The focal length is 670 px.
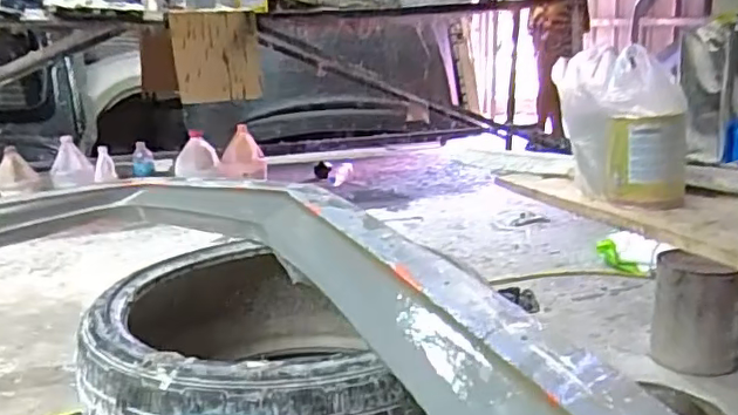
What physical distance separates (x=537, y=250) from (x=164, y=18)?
1.588 m

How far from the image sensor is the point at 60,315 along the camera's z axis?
167.3cm

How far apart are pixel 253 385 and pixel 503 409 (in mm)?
326

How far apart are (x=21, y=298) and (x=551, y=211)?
66.39 inches

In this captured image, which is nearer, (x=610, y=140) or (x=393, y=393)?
(x=393, y=393)

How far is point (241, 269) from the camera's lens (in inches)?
47.74

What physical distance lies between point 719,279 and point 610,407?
89.5 centimetres

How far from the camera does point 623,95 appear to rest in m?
0.935

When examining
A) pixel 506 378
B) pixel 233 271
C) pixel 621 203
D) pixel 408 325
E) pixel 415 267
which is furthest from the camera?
pixel 233 271

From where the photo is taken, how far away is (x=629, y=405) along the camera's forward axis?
0.516m

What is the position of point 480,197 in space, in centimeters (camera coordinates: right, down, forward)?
(45.8, -4.0, 274.6)

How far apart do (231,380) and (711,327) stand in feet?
3.168

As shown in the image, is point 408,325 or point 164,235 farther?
point 164,235

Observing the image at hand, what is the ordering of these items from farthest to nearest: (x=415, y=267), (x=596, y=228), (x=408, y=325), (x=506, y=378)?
(x=596, y=228) > (x=415, y=267) > (x=408, y=325) > (x=506, y=378)

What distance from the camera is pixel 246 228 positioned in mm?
1276

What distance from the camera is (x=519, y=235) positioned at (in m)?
2.384

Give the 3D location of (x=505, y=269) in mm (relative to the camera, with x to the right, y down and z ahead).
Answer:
(408, 184, 2001)

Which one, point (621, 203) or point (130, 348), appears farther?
point (621, 203)

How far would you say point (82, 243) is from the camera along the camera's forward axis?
90.93 inches

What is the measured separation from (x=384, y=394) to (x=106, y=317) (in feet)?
1.475

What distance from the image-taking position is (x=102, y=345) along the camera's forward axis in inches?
34.97

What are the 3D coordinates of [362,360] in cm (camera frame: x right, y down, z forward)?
(-0.8, 18.5, 81.1)

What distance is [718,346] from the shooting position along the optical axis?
4.202 ft
